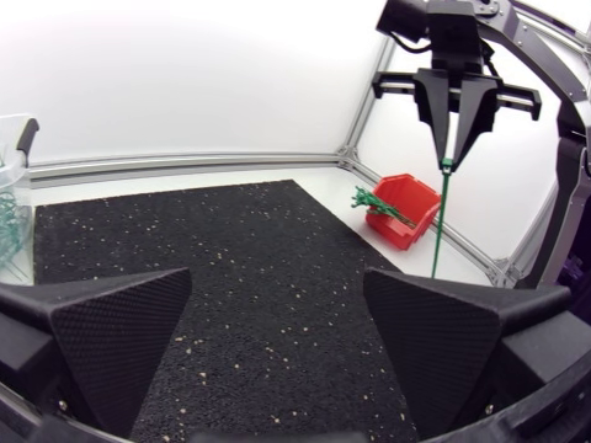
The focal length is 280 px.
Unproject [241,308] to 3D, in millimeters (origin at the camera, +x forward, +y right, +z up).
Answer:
(348, -68, -114)

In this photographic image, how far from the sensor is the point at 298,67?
0.668 meters

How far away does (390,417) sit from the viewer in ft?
0.880

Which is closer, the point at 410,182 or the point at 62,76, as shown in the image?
the point at 62,76

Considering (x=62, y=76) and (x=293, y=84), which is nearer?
(x=62, y=76)

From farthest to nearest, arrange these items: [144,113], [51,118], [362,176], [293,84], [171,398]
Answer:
[362,176]
[293,84]
[144,113]
[51,118]
[171,398]

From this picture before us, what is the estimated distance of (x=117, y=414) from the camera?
0.142 feet

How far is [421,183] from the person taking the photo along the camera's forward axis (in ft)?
2.483

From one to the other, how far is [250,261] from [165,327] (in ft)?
1.174

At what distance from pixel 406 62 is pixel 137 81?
0.831m

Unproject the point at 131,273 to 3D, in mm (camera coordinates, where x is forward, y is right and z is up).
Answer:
(317, -214, -73)

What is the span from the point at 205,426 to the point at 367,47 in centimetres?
101.6

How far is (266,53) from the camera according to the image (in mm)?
581

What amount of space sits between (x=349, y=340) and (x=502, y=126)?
749mm

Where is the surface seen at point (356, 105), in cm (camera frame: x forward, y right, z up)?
(92.1, 22.4, 41.1)

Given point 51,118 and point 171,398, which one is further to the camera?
point 51,118

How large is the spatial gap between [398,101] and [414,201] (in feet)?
1.177

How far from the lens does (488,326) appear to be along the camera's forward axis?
4.0 centimetres

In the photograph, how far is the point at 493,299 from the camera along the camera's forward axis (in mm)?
44

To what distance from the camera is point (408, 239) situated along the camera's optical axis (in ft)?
1.995

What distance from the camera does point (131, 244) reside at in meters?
0.358

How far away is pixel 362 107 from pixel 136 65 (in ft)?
2.484

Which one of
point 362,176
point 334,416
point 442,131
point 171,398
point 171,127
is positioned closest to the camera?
point 442,131
